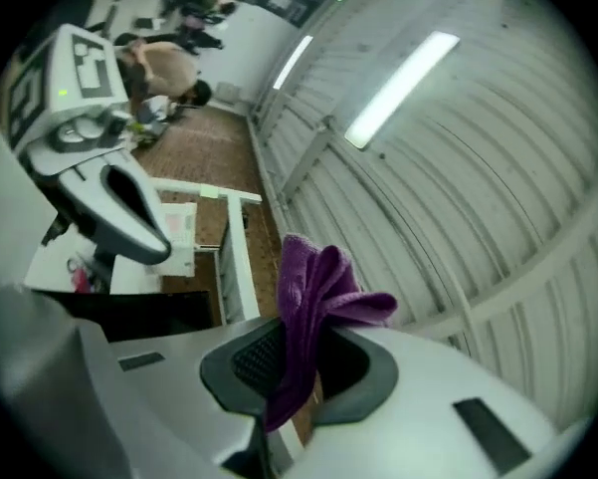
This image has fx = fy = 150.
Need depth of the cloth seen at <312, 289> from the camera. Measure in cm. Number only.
9.3
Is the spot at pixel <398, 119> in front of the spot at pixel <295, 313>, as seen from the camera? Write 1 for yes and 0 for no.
0
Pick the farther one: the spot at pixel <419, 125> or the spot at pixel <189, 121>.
spot at pixel <189, 121>
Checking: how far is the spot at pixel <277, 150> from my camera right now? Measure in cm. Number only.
270.1
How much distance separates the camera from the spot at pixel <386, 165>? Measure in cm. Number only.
108.2
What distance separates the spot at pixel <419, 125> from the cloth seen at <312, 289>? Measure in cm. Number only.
150.2
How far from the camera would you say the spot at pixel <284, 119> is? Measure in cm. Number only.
259.1
